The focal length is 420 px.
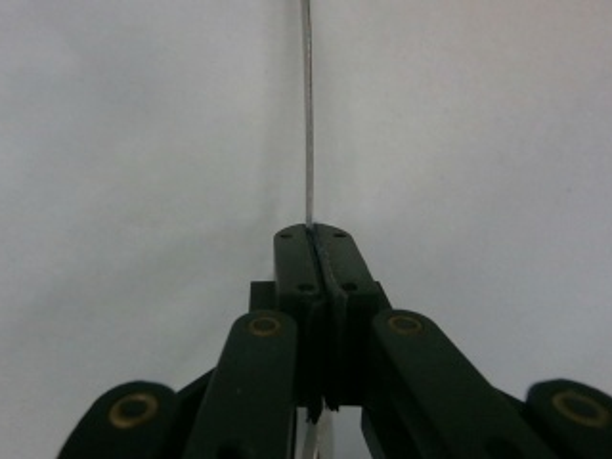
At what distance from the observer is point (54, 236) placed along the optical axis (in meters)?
0.11

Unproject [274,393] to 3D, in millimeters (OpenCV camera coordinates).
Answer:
(-4, 22, 55)

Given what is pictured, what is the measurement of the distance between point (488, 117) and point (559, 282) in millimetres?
57

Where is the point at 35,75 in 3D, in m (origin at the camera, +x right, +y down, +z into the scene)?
(-0.079, -0.045, 0.115)

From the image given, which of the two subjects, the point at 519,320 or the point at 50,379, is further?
the point at 519,320

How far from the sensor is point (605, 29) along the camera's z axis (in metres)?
0.14

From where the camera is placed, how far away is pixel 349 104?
129 mm

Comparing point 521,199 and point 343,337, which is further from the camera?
point 521,199

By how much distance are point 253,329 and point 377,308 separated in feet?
0.08

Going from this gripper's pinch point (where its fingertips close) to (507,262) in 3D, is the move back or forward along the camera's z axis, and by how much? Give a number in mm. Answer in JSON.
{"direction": "forward", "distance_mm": 21}

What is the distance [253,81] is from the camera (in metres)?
0.12

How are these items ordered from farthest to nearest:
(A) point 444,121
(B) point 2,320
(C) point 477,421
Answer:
1. (A) point 444,121
2. (B) point 2,320
3. (C) point 477,421

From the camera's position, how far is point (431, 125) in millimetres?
133

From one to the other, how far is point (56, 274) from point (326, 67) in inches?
3.96

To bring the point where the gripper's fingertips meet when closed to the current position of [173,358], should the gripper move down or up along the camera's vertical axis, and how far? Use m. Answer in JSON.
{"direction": "down", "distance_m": 0.030}

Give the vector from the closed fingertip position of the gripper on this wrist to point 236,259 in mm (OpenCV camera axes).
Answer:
(-22, 1, 7)

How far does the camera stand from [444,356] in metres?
0.06

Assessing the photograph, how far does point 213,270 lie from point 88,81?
67 mm

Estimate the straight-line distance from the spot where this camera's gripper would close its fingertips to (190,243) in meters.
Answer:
0.04

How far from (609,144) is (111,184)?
0.16 m

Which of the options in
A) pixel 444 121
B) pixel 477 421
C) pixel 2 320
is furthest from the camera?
pixel 444 121

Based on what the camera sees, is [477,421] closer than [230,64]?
Yes

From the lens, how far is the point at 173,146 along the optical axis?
120mm

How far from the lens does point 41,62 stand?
0.12 meters

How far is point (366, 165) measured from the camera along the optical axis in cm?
12.9

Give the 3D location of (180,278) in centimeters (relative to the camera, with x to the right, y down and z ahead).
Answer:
(-3.7, 1.4, 11.8)

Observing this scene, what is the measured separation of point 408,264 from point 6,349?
0.389ft
